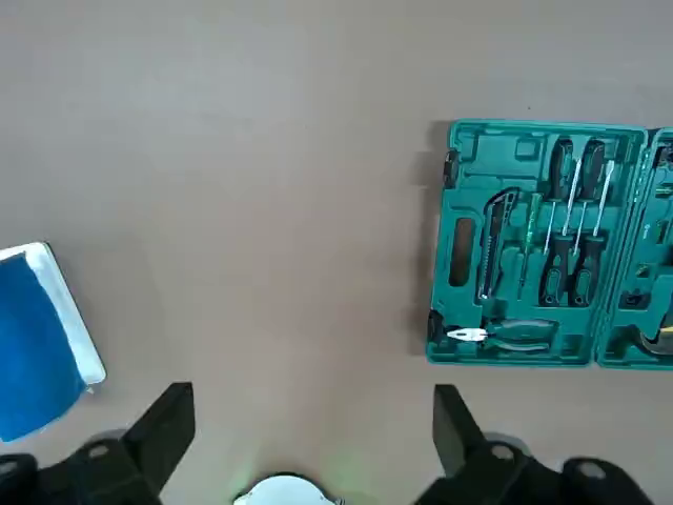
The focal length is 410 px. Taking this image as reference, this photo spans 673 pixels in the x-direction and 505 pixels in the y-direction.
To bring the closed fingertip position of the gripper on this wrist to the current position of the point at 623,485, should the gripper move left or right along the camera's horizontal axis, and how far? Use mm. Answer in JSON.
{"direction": "right", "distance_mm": 68}

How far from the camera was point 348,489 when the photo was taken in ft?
2.41

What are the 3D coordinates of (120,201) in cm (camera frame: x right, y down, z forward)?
(-31.2, -8.2, 58.2)

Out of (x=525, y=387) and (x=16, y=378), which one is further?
(x=525, y=387)

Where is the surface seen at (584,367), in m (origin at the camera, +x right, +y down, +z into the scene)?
(0.376, 0.167, 0.619)

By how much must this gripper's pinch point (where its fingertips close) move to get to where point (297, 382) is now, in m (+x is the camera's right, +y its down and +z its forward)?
(-0.059, 0.153, 0.512)

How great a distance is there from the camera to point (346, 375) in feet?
2.18

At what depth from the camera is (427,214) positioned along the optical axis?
586 millimetres

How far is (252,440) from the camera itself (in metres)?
0.70

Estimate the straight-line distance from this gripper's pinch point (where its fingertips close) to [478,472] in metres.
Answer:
0.08

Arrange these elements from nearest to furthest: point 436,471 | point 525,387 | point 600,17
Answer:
1. point 600,17
2. point 525,387
3. point 436,471

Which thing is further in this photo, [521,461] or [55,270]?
[55,270]

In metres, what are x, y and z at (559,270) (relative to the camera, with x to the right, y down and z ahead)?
(0.318, 0.018, 0.581)

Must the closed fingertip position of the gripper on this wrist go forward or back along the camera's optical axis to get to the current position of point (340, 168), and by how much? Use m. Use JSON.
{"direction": "forward", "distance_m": 0.411}

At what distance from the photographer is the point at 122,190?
578mm

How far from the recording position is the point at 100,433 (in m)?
0.70

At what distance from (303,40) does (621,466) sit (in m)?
0.87

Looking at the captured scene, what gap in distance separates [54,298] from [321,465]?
516 millimetres

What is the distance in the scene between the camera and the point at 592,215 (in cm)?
55.8

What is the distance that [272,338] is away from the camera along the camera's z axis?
0.65 metres

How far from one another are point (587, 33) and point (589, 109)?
0.308 ft

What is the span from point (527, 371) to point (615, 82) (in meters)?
0.44

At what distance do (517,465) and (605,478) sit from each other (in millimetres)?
17

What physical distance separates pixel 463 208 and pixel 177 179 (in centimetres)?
40.0

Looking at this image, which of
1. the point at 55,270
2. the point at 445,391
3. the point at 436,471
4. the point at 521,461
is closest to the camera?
the point at 521,461

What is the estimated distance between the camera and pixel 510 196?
55.6 cm
